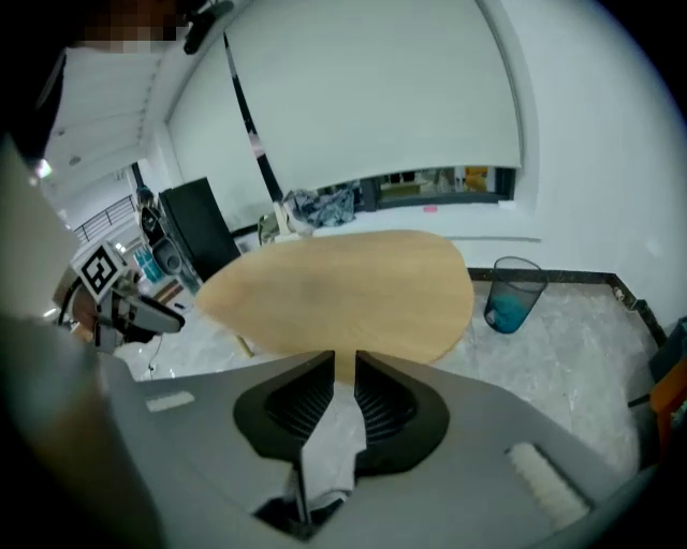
table pixel ... (x=344, y=284)
measured depth of the surface at (x=283, y=187) ... 128 cm
deeper of the surface at (x=350, y=374) and the surface at (x=293, y=236) ... The surface at (x=293, y=236)
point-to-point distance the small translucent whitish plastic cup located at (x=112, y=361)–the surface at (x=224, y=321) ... Not in view
